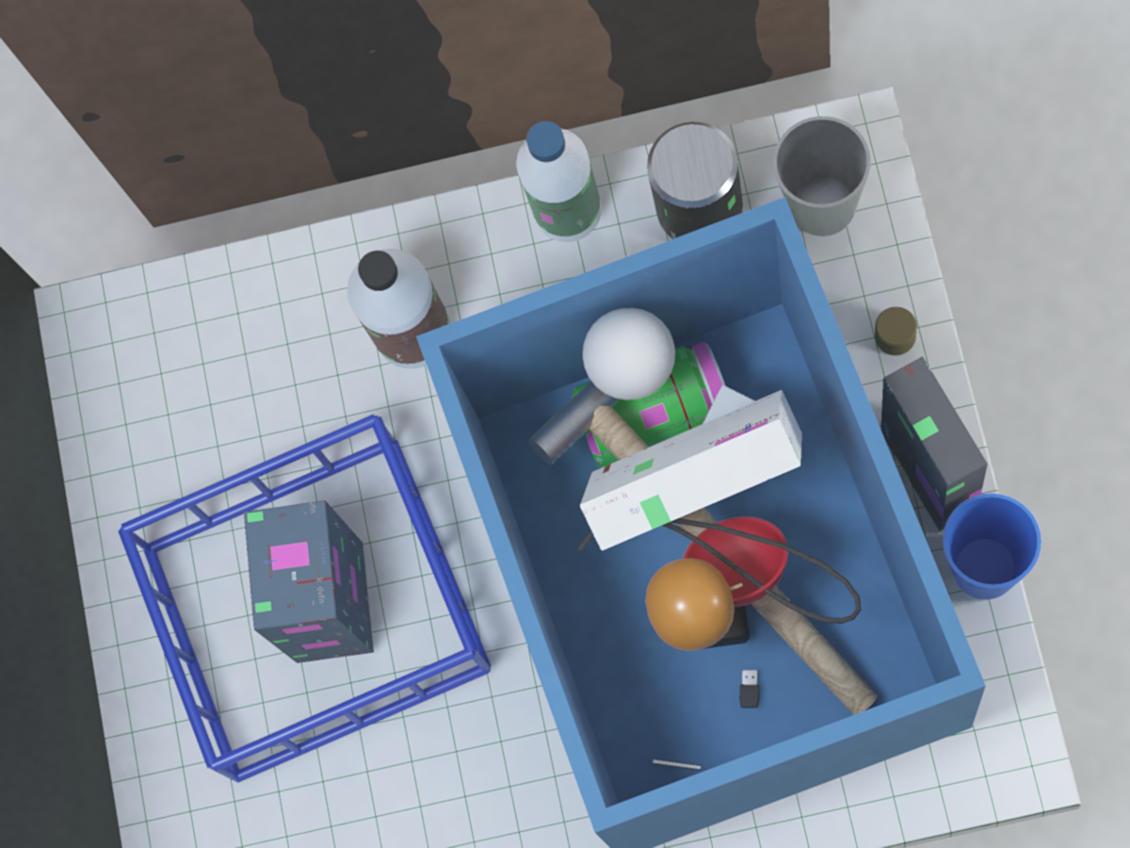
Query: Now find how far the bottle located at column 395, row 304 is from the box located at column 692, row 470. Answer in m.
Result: 0.31 m
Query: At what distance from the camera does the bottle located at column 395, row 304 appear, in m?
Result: 2.04 m
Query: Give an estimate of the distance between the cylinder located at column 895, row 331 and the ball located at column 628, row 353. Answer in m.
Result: 0.27 m
